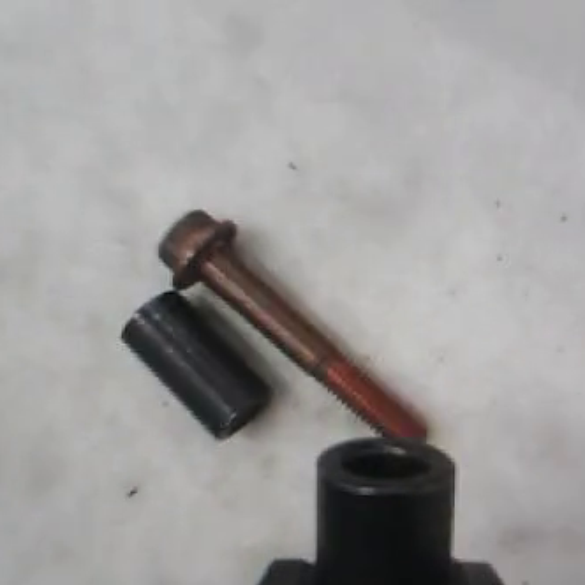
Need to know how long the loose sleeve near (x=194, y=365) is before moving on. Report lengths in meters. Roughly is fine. My estimate is 0.03m.
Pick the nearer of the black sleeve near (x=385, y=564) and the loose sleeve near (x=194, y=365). It looks like the black sleeve is nearer.
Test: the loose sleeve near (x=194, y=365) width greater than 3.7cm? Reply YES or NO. NO
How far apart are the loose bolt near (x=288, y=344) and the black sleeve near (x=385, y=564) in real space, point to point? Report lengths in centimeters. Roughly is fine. Close to 9cm.
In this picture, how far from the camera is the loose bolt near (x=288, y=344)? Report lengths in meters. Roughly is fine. Roughly 0.19m.
